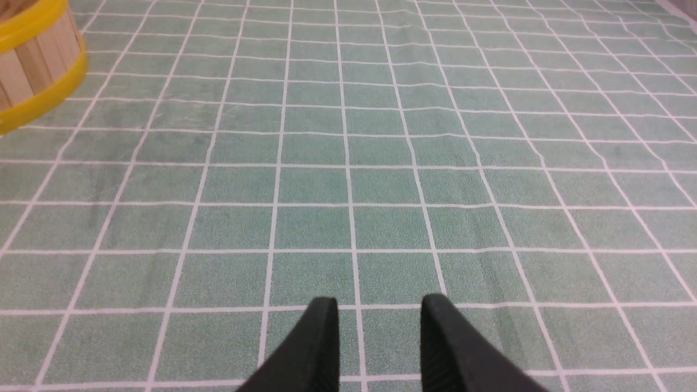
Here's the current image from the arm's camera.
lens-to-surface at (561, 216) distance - 325 mm
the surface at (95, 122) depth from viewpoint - 366 mm
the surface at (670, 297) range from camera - 281 mm
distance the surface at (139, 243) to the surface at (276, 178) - 95 mm
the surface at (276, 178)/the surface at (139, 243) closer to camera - The surface at (139, 243)
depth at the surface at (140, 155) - 341 mm
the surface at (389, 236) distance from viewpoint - 300 mm
